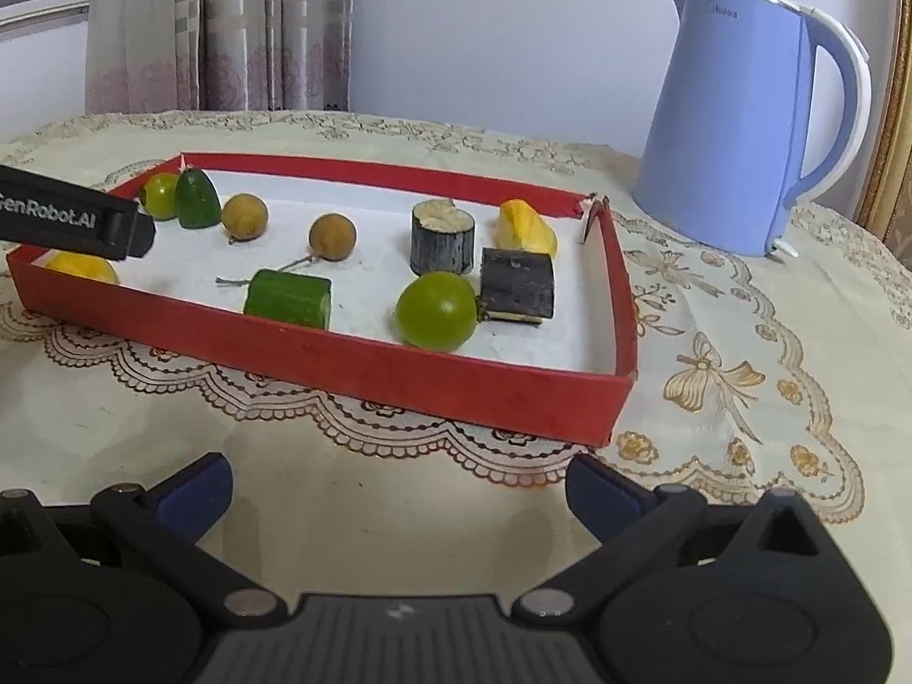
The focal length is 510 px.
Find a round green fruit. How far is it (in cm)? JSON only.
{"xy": [438, 307], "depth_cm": 21.1}
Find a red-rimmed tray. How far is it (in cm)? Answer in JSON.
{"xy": [167, 304], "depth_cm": 19.3}
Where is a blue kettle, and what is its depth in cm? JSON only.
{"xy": [720, 175], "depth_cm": 34.4}
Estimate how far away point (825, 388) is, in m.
0.22
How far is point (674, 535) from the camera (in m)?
0.07
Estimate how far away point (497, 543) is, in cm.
15.3
